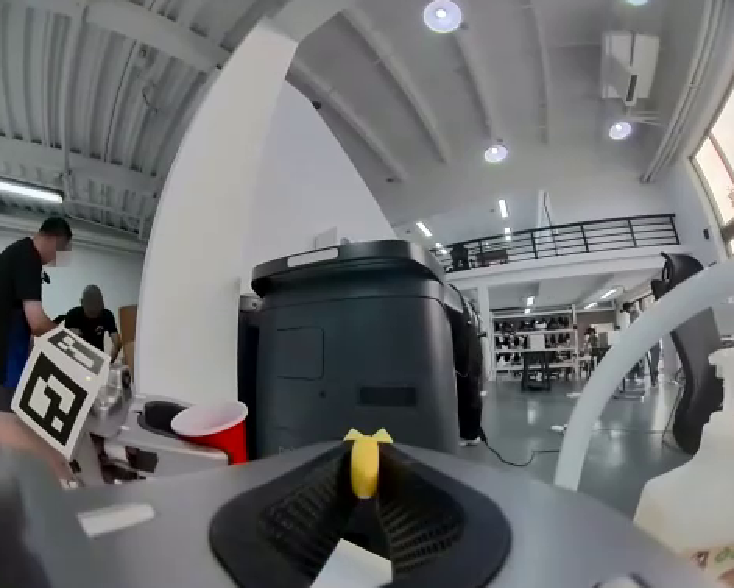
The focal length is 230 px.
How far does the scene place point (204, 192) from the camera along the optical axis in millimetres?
543

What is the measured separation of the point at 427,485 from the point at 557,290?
21.133 feet

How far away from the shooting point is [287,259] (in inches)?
20.76

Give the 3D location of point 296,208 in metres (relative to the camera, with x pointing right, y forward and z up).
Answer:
(-0.644, 2.107, 0.803)

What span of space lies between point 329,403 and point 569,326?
237.23 inches

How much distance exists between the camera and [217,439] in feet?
0.52

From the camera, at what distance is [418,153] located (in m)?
5.36

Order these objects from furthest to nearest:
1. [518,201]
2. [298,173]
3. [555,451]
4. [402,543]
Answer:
[518,201] → [298,173] → [555,451] → [402,543]

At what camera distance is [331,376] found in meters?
0.49

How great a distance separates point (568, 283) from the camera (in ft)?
14.46

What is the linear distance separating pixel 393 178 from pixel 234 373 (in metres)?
6.44

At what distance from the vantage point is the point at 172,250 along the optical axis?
18.18 inches

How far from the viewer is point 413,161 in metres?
5.63

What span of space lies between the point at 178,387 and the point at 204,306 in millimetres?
202

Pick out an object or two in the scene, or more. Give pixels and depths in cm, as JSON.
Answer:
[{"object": "brush", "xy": [362, 467], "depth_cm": 8.6}]

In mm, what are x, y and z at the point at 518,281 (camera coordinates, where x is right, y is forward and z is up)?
(3450, 4865, 356)

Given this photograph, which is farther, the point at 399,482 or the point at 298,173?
the point at 298,173

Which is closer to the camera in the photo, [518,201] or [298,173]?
[298,173]
